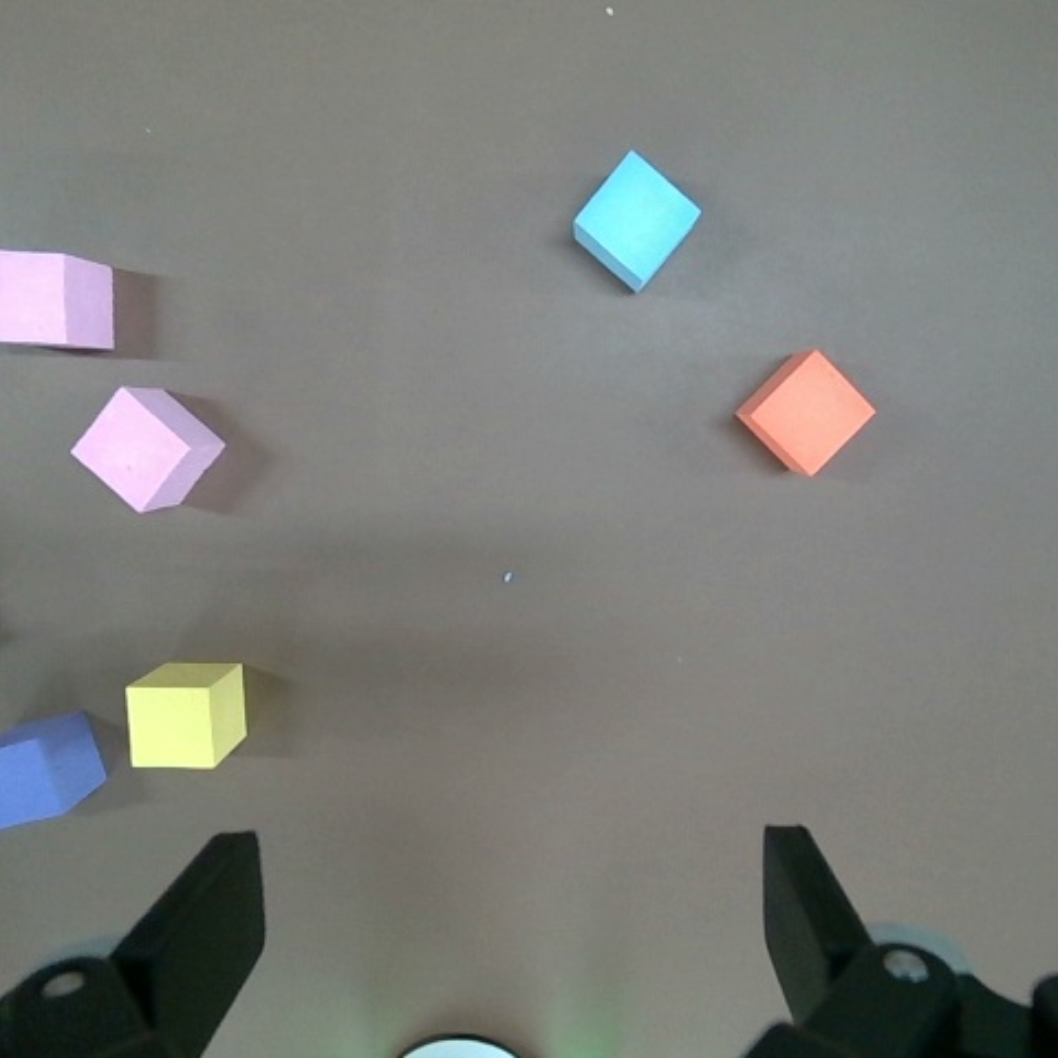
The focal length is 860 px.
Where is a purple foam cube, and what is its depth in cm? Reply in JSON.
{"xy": [31, 772], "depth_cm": 60.6}
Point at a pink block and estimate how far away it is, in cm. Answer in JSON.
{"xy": [31, 298], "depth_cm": 56.3}
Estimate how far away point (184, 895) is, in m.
0.124
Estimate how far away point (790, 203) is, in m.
0.606
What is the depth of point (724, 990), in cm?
69.6
